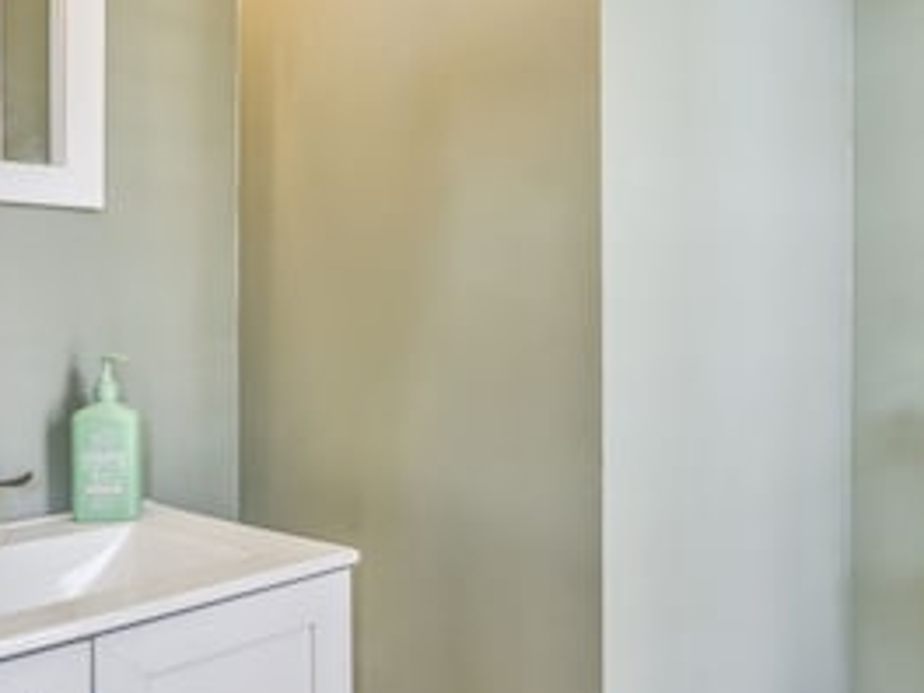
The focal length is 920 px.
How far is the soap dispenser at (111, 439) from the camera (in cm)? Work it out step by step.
Endpoints: (107, 357), (106, 522)
Physical size ≈ 24.2 cm
Size in the image = √((107 − 106)² + (522 − 357)²) = 165 px
Depth = focal length × physical size ÷ size in the image = 920 × 24.2 ÷ 165 = 134.9 cm
